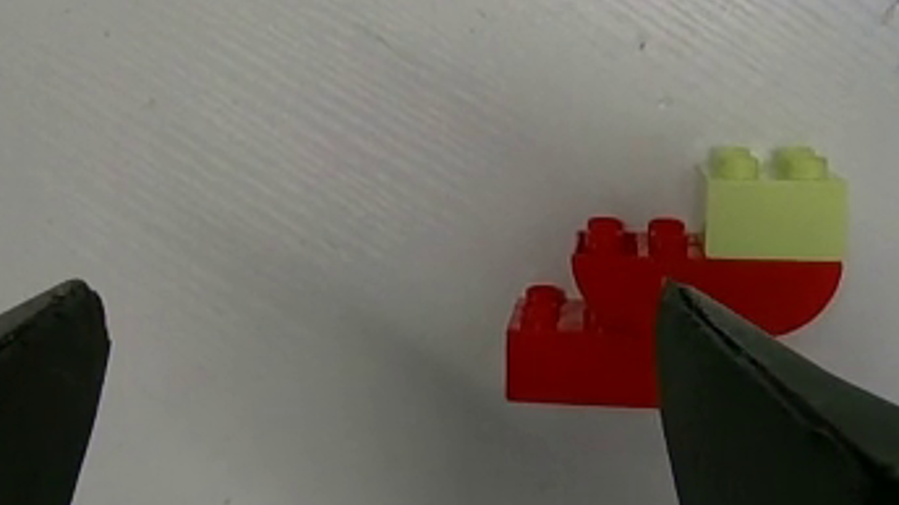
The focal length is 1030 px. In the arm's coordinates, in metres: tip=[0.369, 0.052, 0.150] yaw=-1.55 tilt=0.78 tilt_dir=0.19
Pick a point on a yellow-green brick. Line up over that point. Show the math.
Yellow-green brick: at (777, 221)
Going straight down, the gripper lands at: (482, 193)
Offset right in the picture ≈ 0.073 m
Offset up in the picture ≈ -0.001 m
Picture right, in the arm's axes = (cos(yaw), sin(yaw)) = (cos(-1.55), sin(-1.55)) = (0.021, -1.000)
Picture up, in the arm's axes = (-sin(yaw), cos(yaw)) = (1.000, 0.021)
Move = offset right × picture right + offset up × picture up = 0.073 × (0.021, -1.000) + (-0.001) × (1.000, 0.021) = (0.001, -0.073) m
Target = tip + move = (0.369, 0.052) + (0.001, -0.073) = (0.370, -0.021) m
Length of the move = √(0.001² + (-0.073)²) = 0.073 m
Lined up already (within 0.02 m)? 0.073 ≥ 0.02, so no
